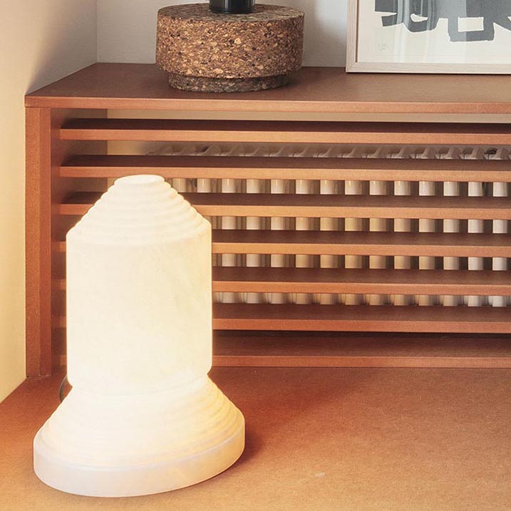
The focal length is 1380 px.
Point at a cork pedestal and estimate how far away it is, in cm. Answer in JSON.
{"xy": [229, 48], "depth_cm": 212.3}
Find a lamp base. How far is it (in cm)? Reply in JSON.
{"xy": [139, 441], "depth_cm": 176.3}
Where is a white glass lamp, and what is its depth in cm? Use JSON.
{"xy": [139, 352], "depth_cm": 175.4}
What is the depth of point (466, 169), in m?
2.098
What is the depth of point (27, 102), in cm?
205.1
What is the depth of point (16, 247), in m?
2.045
